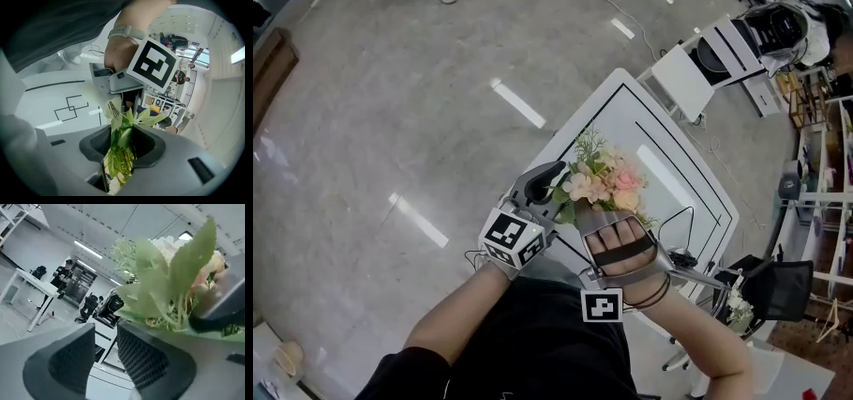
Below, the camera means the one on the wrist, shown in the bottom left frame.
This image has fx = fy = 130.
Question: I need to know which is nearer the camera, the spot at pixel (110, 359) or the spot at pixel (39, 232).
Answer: spot at pixel (110, 359)

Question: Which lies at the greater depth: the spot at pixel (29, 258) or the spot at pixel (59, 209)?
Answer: spot at pixel (29, 258)

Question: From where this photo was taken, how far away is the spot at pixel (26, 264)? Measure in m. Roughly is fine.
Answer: 3.7

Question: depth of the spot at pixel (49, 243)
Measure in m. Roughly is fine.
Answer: 3.8

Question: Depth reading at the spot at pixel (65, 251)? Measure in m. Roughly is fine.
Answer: 4.1

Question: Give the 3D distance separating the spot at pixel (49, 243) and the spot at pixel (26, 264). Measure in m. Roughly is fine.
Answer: 1.2

